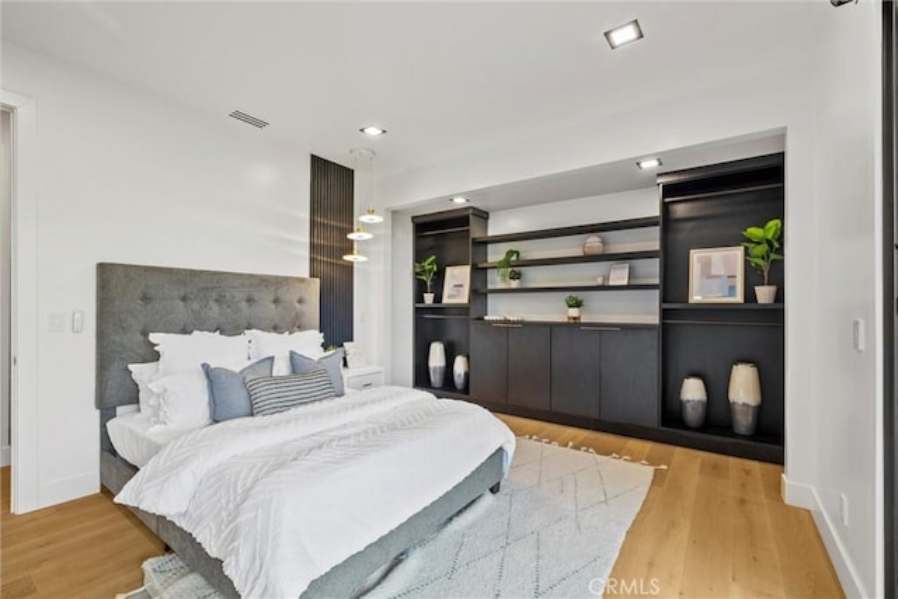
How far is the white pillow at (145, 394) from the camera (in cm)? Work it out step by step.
Endpoints: (143, 363), (149, 419)
Physical span ≈ 37.0 cm
Apparent span = √((149 − 143)² + (419 − 363)²) = 56 px
Focal length ≈ 410 px
Distance = focal length × physical span ÷ apparent span = 410 × 37.0 ÷ 56 = 270.9 cm
